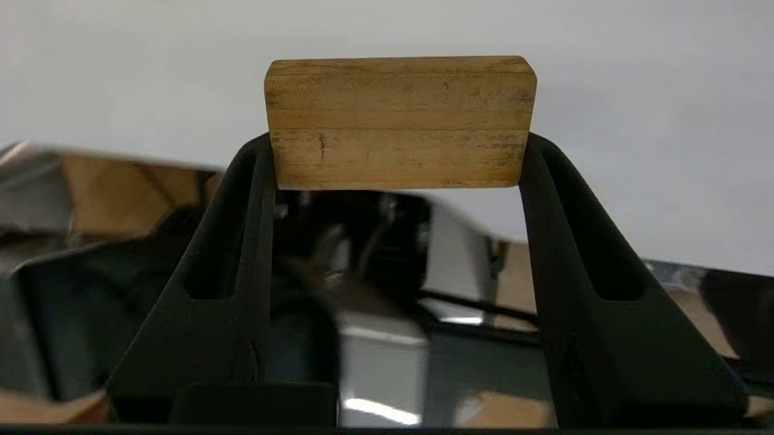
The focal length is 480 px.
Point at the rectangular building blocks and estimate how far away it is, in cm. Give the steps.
Location: (399, 121)
Opposite edges: (268, 126), (530, 121)
Apparent size = √((530 - 268)² + (126 - 121)²) = 262 px
Actual size ≈ 6.8 cm
Depth = focal length × actual size / apparent size = 480 × 6.8 / 262 = 12.5 cm
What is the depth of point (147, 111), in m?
0.32
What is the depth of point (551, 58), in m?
0.26
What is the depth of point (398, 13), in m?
0.26
